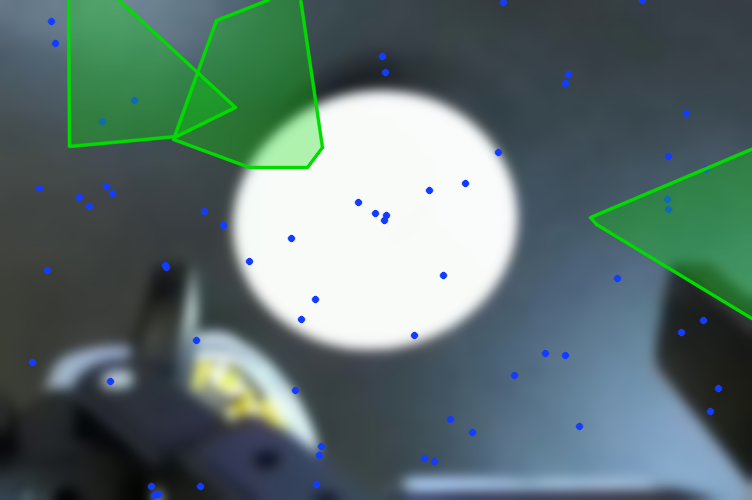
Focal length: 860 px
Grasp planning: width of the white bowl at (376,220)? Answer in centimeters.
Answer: 17.7
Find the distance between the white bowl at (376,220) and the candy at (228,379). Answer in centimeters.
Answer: 16.1
